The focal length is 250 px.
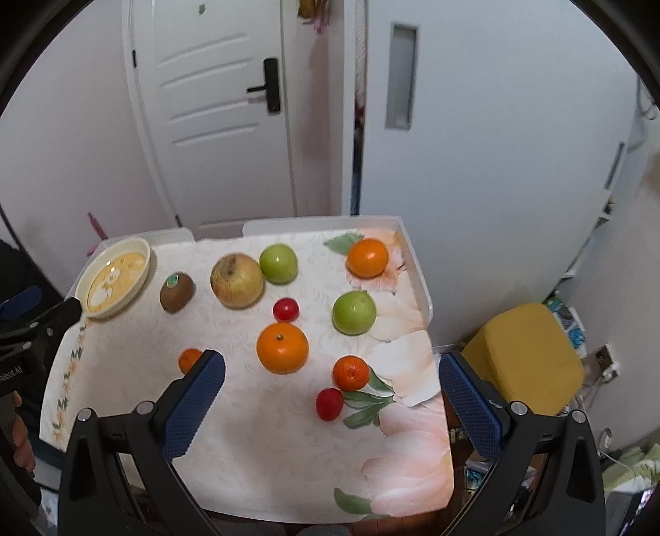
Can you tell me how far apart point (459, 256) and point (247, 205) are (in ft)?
3.714

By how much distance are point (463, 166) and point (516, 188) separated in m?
0.179

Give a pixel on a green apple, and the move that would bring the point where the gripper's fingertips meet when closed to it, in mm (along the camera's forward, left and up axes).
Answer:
(354,311), offset (148, -25, 3)

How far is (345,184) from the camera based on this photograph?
43.8cm

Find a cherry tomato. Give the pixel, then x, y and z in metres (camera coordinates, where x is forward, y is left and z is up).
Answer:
[329,403], at (0.224, 0.001, -0.118)

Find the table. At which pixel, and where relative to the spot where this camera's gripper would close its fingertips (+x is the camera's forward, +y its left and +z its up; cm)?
(264, 461), offset (7.0, 6.8, -14.4)

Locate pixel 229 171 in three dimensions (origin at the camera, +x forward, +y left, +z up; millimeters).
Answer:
(1145, 526, 568)

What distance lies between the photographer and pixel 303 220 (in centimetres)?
40.6

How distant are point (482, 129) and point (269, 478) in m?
0.608

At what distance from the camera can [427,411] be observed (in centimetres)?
23.3

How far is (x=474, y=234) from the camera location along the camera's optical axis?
54.7 centimetres

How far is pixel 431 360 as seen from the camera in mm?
268

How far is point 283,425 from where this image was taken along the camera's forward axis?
0.229 meters

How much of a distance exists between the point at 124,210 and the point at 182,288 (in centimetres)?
102.8

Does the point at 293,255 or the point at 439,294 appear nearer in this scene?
the point at 293,255

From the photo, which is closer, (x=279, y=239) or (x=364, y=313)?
(x=364, y=313)

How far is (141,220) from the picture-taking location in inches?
40.58

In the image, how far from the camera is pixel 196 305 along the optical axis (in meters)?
0.331

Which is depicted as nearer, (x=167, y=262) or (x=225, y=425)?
(x=225, y=425)

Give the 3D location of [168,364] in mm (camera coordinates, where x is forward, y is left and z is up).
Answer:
(266, 209, -107)

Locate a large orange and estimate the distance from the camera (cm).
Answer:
(282, 348), 24.6 cm
